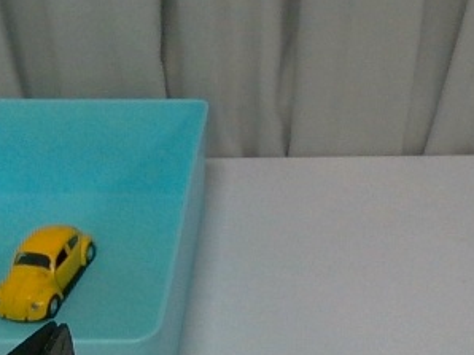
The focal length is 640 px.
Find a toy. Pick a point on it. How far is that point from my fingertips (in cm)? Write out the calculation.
Where the fingertips would meet: at (315, 327), depth: about 10.2 cm
Toy: at (54, 255), depth: about 45.6 cm
Forward = object depth - fingertip depth = 45.6 - 10.2 = 35.4 cm
Right of the fingertips: about -15.7 cm
Down from the fingertips: about 2.3 cm
Total distance = sqrt(forward^2 + right^2 + down^2) = sqrt(35.4^2 + (-15.7)^2 + 2.3^2) = 38.8 cm
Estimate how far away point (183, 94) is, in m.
0.618
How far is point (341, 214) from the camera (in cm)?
61.5
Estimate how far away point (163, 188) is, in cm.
61.2
